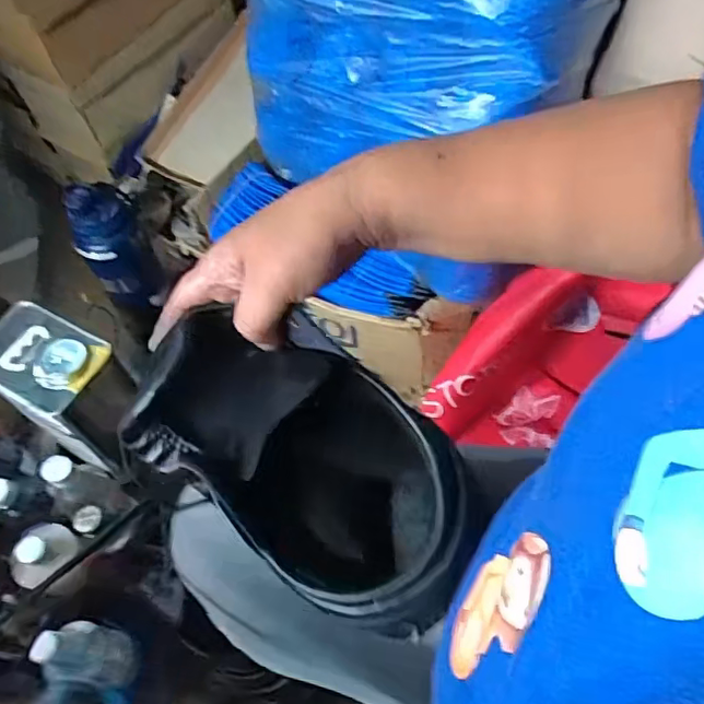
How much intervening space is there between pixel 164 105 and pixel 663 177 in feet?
2.732

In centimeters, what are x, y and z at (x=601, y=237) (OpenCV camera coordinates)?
(12.9, -5.9, 33.2)

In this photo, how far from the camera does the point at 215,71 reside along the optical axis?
0.917 metres

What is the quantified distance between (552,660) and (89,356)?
0.648 m

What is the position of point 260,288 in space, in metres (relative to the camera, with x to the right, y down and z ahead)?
(-0.048, -0.033, 0.323)

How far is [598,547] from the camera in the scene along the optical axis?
20.3 centimetres

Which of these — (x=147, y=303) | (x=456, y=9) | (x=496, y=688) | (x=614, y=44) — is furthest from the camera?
(x=147, y=303)

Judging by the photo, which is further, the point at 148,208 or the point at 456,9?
the point at 148,208

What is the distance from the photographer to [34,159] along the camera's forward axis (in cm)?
109.3

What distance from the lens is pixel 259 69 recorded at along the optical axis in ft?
2.355

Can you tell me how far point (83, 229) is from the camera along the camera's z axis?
774mm

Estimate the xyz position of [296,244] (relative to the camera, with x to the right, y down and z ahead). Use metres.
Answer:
(-0.028, -0.054, 0.315)

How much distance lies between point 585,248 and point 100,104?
79.8 cm

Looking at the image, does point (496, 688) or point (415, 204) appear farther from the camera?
point (415, 204)

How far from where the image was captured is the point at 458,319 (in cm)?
76.7

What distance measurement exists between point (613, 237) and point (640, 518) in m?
0.183

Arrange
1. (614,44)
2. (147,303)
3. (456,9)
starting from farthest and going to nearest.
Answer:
(147,303)
(614,44)
(456,9)

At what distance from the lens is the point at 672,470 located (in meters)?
0.188

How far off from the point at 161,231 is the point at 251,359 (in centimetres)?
63.9

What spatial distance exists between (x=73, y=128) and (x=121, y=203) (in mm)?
215

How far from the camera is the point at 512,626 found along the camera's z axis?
24.1 cm

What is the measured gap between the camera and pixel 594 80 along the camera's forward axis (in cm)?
61.6

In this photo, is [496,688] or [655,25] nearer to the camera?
[496,688]
